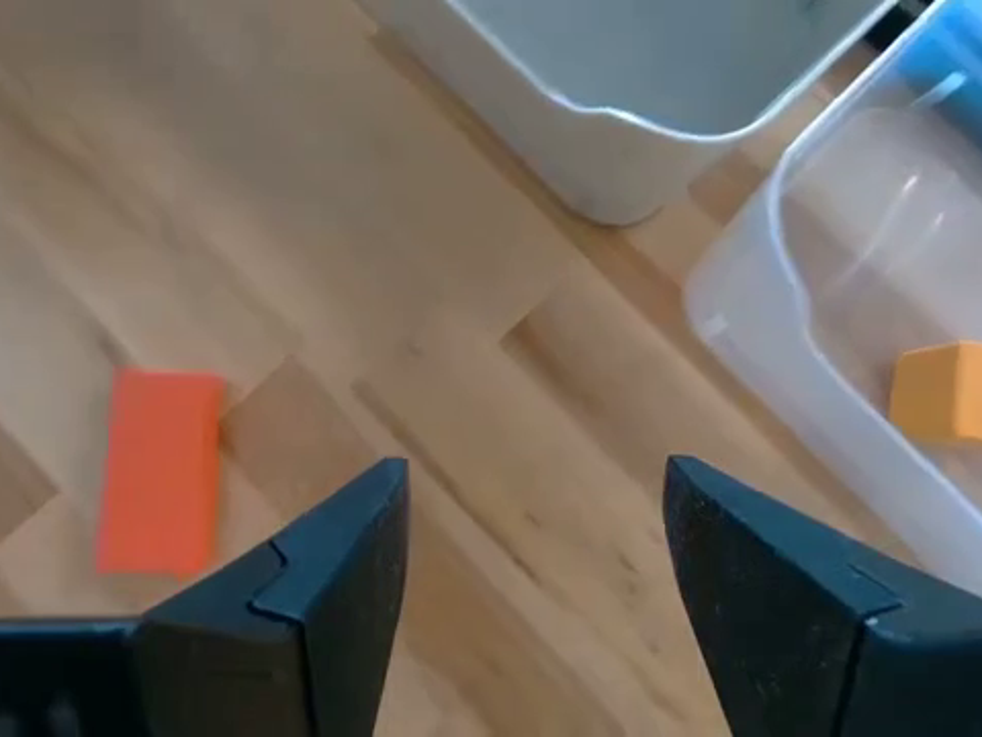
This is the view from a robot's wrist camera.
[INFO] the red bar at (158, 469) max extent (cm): 6
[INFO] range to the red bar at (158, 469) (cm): 20
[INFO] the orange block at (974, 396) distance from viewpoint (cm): 20
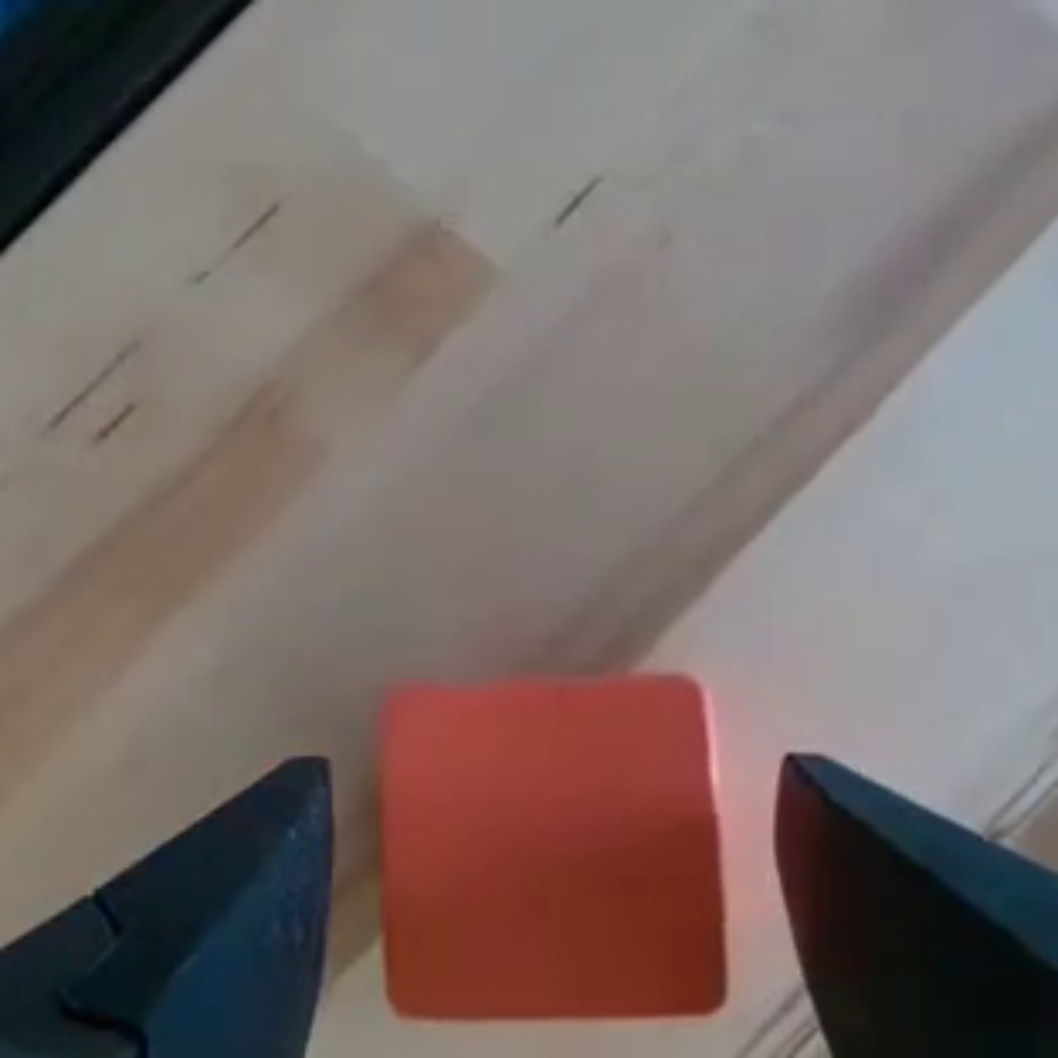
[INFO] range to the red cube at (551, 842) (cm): 10
